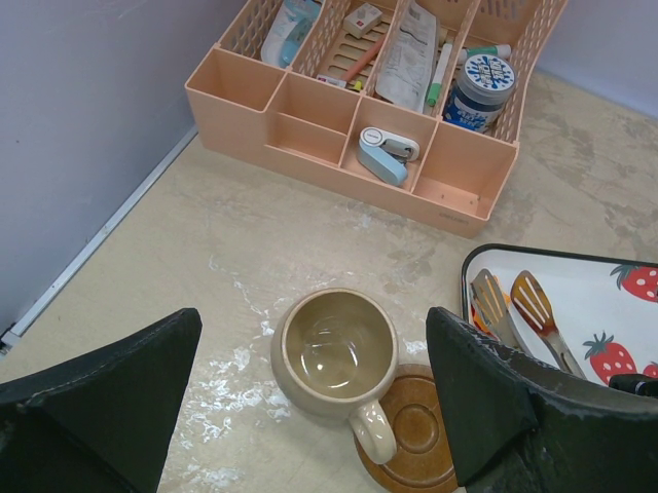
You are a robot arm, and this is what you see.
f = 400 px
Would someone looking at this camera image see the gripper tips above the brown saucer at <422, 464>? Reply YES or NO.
YES
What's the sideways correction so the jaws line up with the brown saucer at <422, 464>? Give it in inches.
3.2in right
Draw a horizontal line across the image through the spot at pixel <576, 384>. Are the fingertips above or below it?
above
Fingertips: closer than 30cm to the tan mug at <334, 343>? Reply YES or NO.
YES
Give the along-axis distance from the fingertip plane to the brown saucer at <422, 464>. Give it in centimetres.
0.9cm
